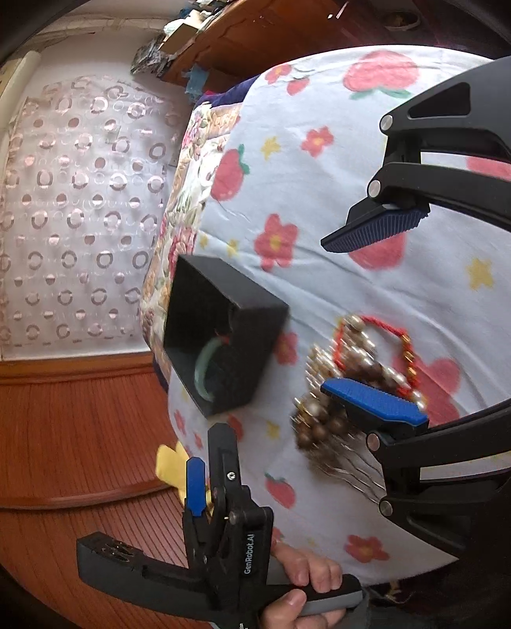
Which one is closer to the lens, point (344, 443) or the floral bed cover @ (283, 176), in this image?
Point (344, 443).
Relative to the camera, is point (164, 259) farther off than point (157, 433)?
Yes.
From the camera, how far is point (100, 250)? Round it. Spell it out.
One hundred fifty-six centimetres.
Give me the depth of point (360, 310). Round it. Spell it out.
Sixteen centimetres.
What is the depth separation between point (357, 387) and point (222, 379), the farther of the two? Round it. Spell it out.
Ten centimetres.
